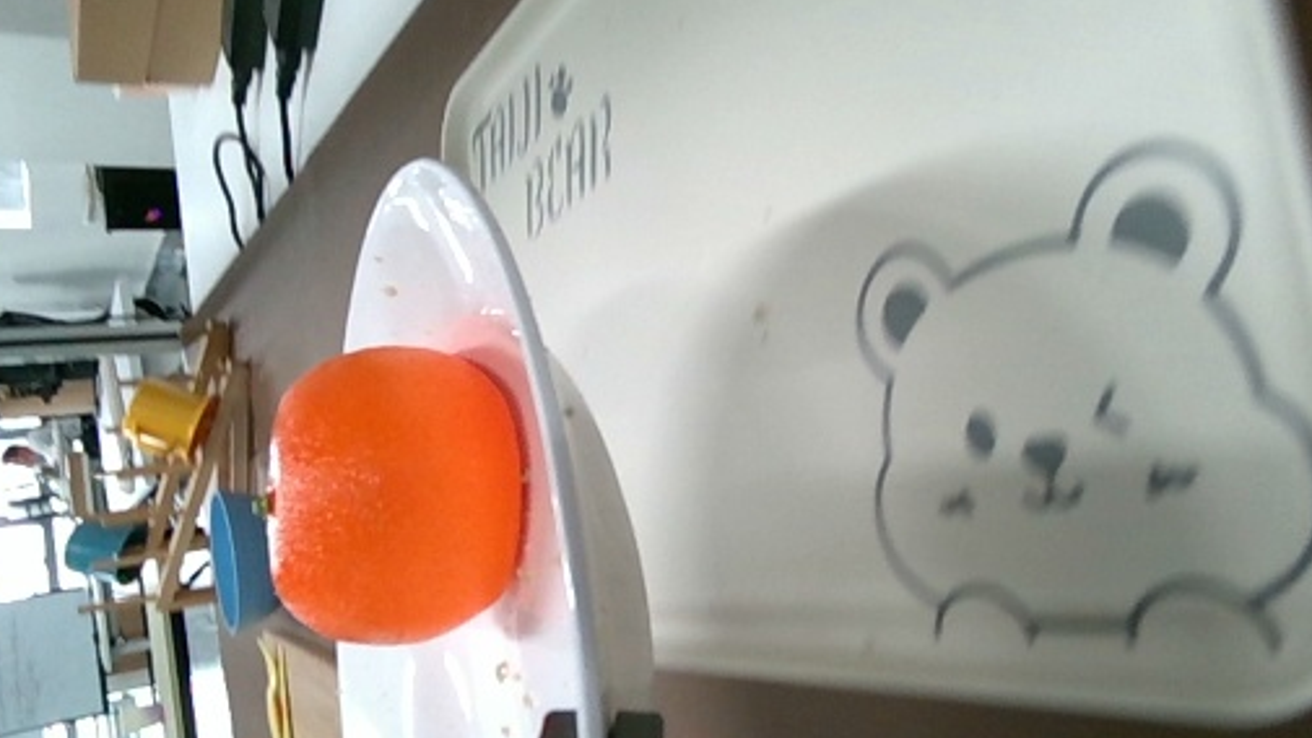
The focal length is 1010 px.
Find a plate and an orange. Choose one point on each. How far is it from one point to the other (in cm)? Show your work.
Plate: at (440, 715), depth ≈ 24.9 cm
Orange: at (393, 445), depth ≈ 21.1 cm
Difference across the image ≈ 6.8 cm
Depth difference = 24.9 - 21.1 = 3.8 cm
Total distance = √(difference across the image² + depth difference²) = √(6.8² + 3.8²) = 7.8 cm
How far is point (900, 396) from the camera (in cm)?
26.1
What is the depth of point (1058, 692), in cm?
22.8
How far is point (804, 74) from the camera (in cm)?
27.9
